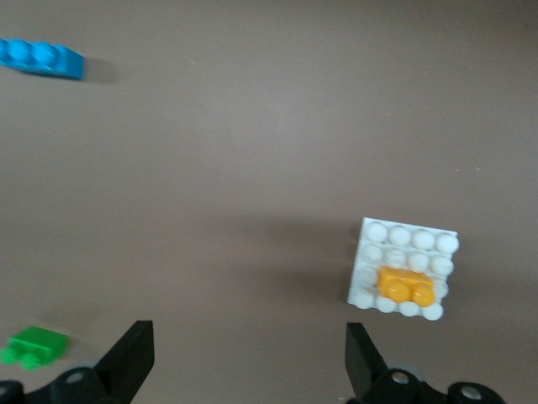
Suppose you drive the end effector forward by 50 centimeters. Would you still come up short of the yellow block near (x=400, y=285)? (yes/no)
no

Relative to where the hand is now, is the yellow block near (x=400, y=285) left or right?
right

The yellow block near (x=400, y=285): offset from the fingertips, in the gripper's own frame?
17.4 centimeters to the right / 6.1 centimeters down / 24.4 centimeters forward

